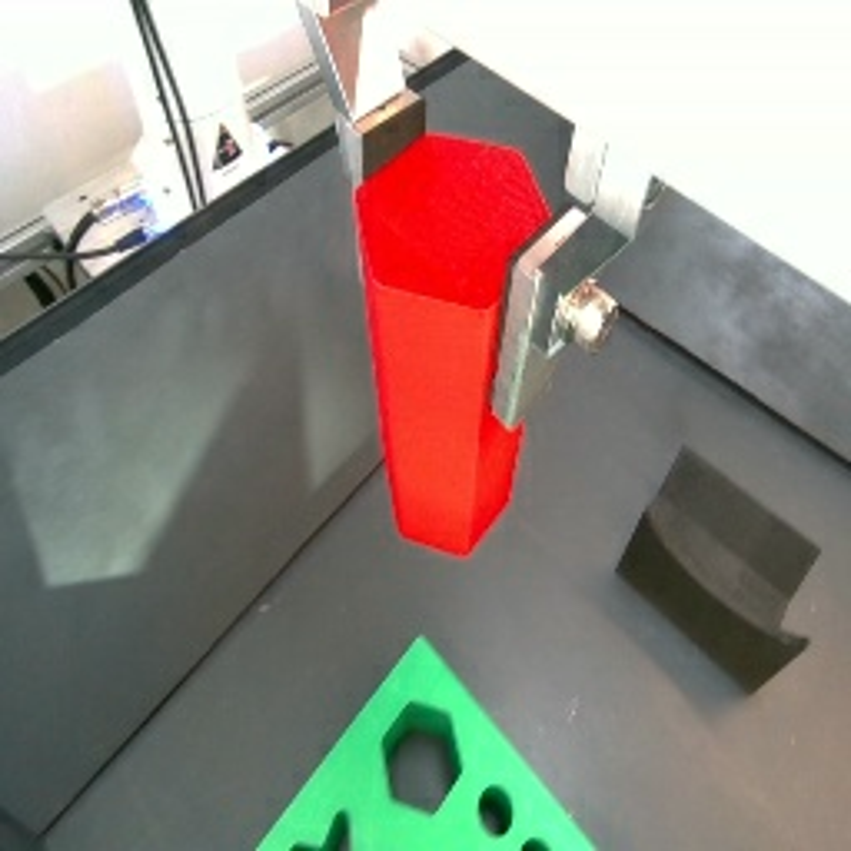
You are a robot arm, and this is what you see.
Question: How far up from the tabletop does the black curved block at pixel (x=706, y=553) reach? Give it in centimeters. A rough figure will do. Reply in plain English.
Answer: Its top is 6cm up.

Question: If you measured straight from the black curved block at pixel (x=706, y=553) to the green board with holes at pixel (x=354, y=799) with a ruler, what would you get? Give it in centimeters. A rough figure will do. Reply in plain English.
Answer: Estimated: 33cm.

